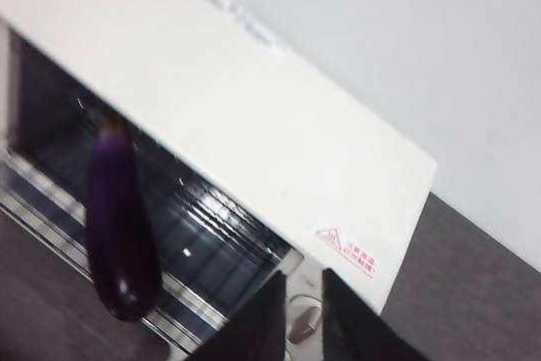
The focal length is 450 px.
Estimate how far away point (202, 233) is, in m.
0.486
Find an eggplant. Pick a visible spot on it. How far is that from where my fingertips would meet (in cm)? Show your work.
Where the fingertips would meet: at (305, 284), depth ≈ 12.3 cm
Eggplant: at (120, 243), depth ≈ 37.2 cm
Forward = object depth − fingertip depth = 37.2 − 12.3 = 24.9 cm
Right of the fingertips ≈ -14.9 cm
Down from the fingertips ≈ 2.5 cm
Total distance = √(forward² + right² + down²) = √(24.9² + (-14.9)² + 2.5²) = 29.1 cm
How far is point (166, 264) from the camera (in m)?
0.444
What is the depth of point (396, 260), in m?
0.336
